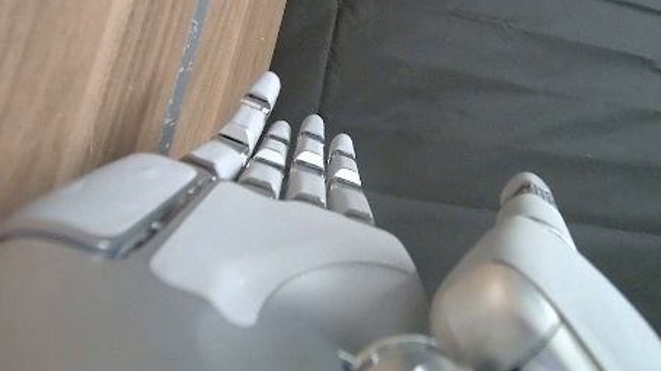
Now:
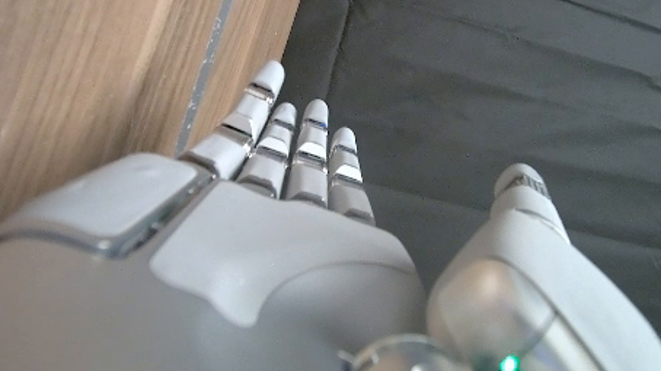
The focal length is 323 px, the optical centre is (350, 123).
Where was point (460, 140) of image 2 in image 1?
[463, 138]
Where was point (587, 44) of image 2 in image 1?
[585, 30]
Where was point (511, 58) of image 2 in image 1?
[510, 50]
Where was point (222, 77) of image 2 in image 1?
[203, 88]
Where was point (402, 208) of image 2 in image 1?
[406, 215]
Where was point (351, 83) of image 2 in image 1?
[345, 86]
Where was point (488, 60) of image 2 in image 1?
[486, 53]
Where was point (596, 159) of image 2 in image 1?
[602, 148]
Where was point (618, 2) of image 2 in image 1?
out of view
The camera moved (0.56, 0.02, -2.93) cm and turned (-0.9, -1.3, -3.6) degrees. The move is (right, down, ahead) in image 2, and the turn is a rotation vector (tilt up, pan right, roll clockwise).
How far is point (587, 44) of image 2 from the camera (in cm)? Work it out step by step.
In image 1: (585, 30)
Lens distortion: small, but non-square pixels can throw off triangulation
Depth by eye ≈ 57.1 cm
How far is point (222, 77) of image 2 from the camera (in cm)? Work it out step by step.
In image 1: (203, 88)
Lens distortion: small
Without the rotation = (203, 88) rotated by (0.9, 1.3, 3.6) degrees = (214, 74)
Disparity in x = 214 − 222 = -8 px, too small to triangulate
Depth by eye ≈ 30.3 cm
